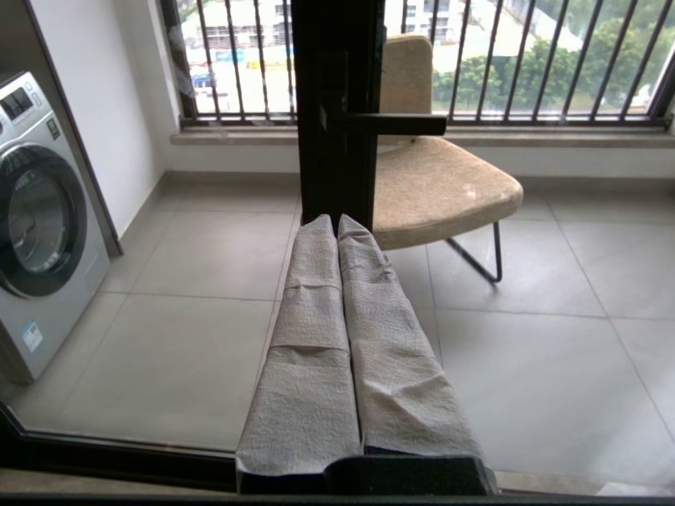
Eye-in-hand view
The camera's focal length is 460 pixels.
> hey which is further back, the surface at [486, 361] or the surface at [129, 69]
The surface at [129, 69]
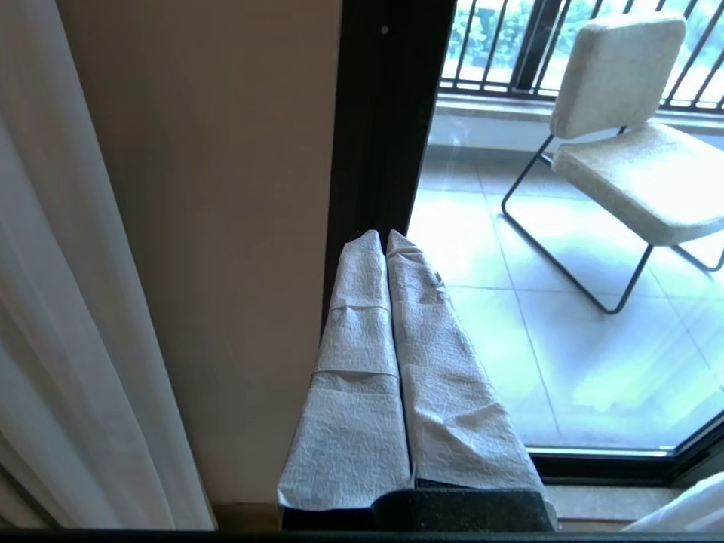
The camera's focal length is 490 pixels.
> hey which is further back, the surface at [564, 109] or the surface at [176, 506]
The surface at [564, 109]
